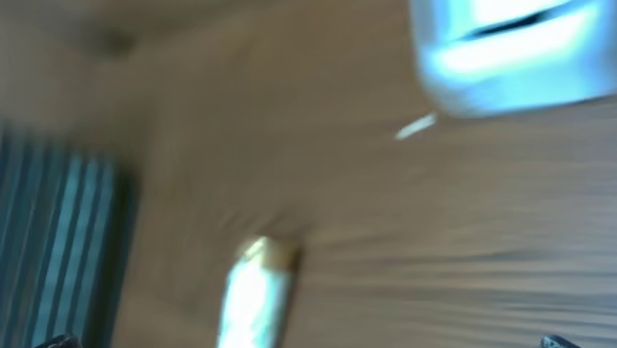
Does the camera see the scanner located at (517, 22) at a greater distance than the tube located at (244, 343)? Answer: No.
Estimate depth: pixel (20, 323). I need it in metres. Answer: 0.523 m.
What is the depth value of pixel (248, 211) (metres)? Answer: 0.477 m.
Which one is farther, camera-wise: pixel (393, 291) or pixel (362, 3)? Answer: Pixel (362, 3).
